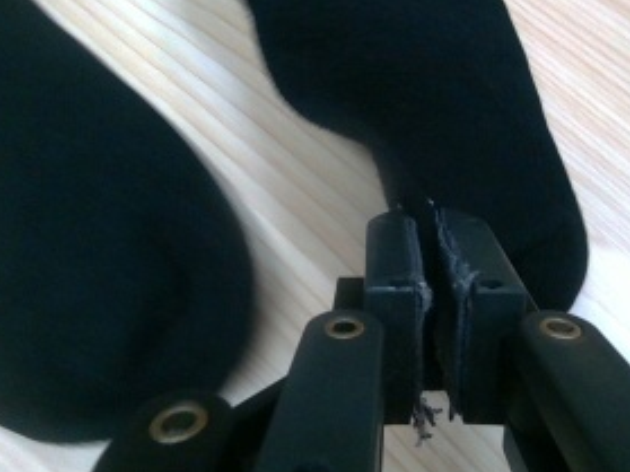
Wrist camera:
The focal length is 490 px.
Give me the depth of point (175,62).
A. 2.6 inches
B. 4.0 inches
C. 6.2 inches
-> C. 6.2 inches
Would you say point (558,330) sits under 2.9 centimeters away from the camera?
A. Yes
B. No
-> B. No
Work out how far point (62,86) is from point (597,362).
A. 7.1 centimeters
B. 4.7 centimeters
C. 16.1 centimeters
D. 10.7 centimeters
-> C. 16.1 centimeters
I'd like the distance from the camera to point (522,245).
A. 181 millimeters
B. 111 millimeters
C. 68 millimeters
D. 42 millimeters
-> B. 111 millimeters
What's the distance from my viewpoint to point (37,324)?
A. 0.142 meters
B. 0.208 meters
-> A. 0.142 meters
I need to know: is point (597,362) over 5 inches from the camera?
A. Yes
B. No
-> B. No
